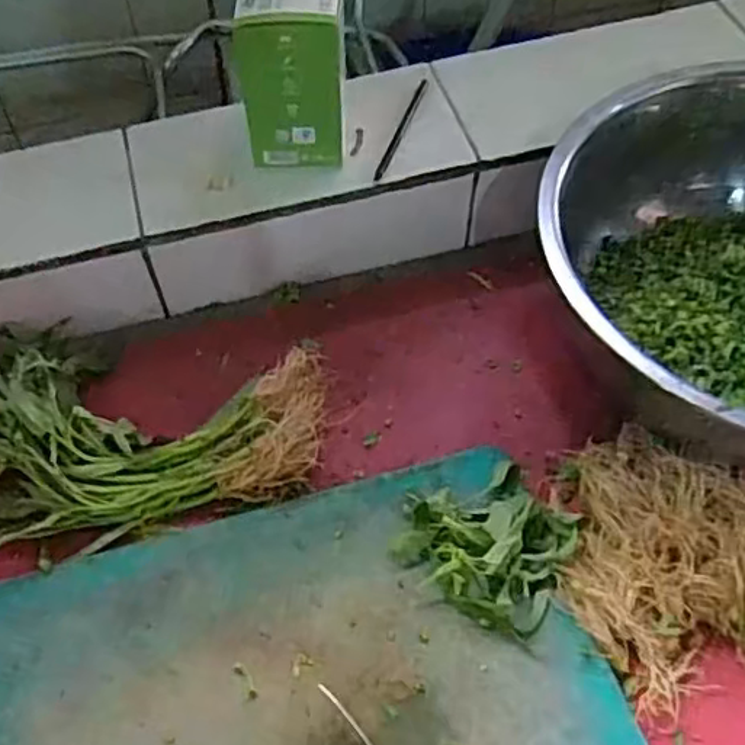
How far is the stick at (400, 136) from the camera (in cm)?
74.1
